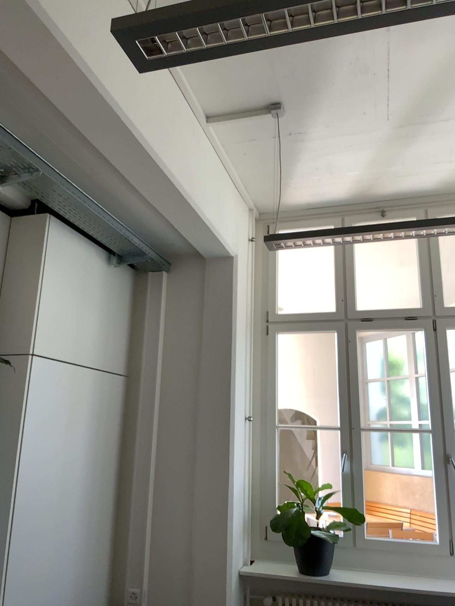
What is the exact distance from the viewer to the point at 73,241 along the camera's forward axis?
10.3ft

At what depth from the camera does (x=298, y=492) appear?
3549 mm

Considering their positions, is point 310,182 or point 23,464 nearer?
point 23,464

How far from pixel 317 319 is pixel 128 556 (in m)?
2.15

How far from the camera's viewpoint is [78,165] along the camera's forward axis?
8.52 ft

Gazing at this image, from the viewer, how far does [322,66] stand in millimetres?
2543

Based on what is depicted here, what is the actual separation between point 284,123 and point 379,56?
0.69 m

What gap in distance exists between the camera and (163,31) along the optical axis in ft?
3.84

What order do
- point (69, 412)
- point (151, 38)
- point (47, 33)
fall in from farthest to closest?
point (69, 412) → point (47, 33) → point (151, 38)

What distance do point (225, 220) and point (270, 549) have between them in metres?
2.39

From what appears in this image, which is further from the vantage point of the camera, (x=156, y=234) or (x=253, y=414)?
(x=253, y=414)

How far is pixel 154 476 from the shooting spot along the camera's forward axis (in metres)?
3.46

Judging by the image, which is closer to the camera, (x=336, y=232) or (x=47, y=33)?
(x=47, y=33)

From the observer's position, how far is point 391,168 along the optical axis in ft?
11.4

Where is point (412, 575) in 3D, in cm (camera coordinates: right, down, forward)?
(121, 182, 332)

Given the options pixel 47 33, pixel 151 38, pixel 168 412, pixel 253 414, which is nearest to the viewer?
pixel 151 38

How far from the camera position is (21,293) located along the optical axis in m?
2.81

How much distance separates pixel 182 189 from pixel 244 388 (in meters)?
1.58

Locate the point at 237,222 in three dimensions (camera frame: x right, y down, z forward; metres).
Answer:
(0.08, -0.56, 3.82)

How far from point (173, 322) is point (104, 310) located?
1.69 feet

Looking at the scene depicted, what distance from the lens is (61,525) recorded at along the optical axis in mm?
2871

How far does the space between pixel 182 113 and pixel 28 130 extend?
2.76 ft

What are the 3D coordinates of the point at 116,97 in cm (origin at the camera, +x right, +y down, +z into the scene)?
(-46, -83, 212)
